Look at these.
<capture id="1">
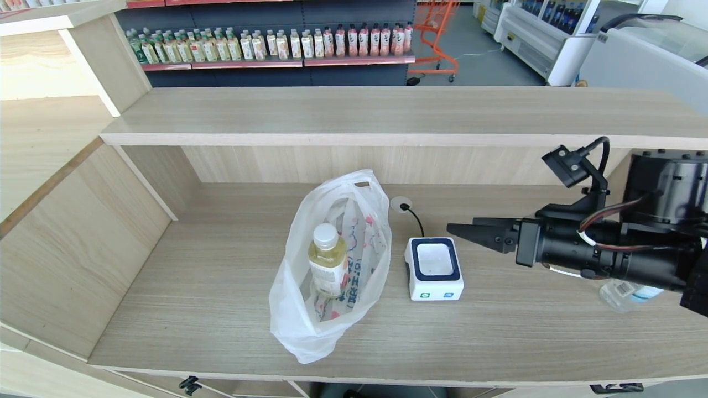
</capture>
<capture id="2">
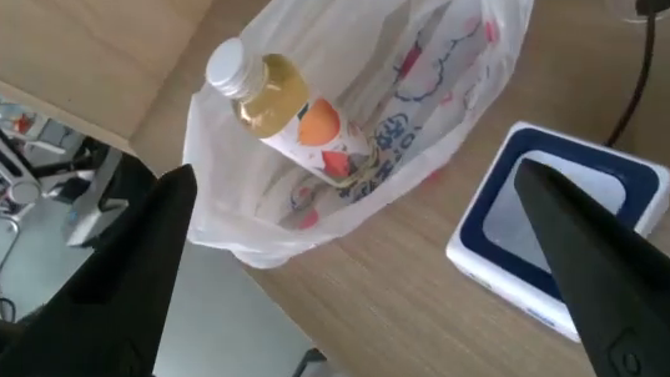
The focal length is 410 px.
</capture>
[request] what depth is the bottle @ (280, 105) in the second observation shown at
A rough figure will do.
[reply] 30 cm
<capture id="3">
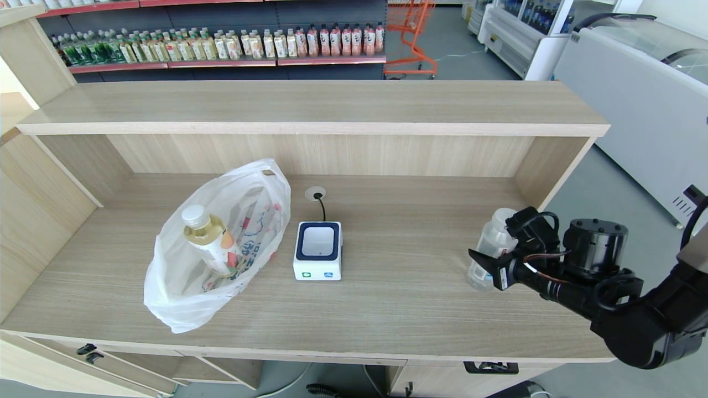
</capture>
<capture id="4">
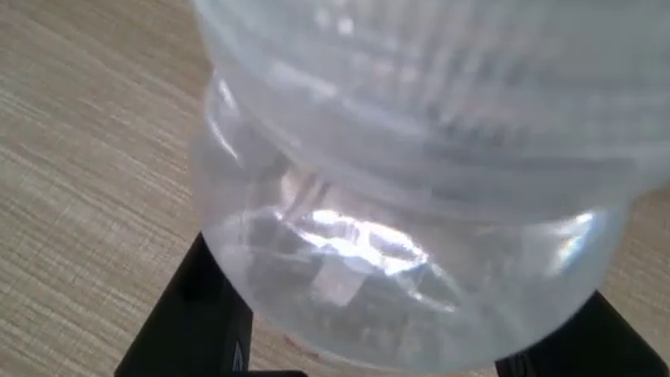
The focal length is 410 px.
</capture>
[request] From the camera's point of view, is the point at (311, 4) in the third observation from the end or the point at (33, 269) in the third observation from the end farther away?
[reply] the point at (33, 269) in the third observation from the end
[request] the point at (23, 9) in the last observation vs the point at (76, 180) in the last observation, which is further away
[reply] the point at (23, 9) in the last observation
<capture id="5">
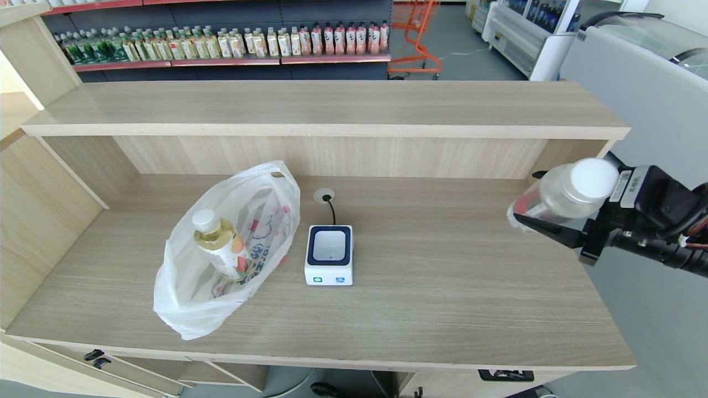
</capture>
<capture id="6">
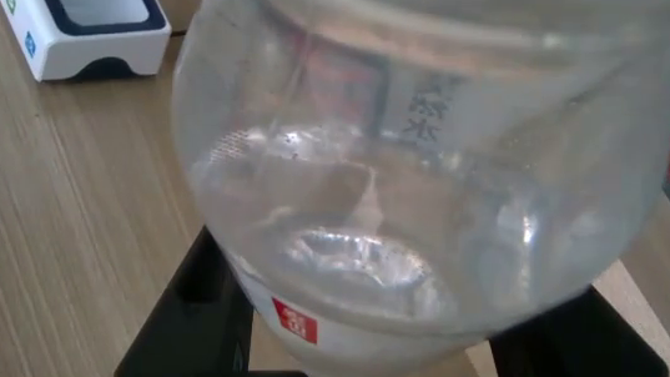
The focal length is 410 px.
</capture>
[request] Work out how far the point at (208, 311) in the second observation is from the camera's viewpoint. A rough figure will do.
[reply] 154 cm
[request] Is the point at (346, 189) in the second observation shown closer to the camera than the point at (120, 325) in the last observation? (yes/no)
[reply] no
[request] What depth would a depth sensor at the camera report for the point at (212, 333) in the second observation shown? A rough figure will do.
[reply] 149 cm
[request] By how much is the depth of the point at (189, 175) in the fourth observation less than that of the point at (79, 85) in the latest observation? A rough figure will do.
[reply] 16 cm
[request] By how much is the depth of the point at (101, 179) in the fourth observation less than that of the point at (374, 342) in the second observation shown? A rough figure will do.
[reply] 14 cm
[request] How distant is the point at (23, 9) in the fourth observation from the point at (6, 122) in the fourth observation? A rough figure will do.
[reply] 8 cm
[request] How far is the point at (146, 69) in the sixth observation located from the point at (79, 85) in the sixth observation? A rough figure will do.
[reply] 6 cm
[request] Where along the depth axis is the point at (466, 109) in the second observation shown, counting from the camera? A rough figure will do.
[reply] 37 cm
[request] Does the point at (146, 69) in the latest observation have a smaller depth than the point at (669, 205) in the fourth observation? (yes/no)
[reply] no
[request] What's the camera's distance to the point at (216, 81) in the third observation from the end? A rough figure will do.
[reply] 23 cm
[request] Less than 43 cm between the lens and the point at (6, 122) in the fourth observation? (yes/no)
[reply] yes
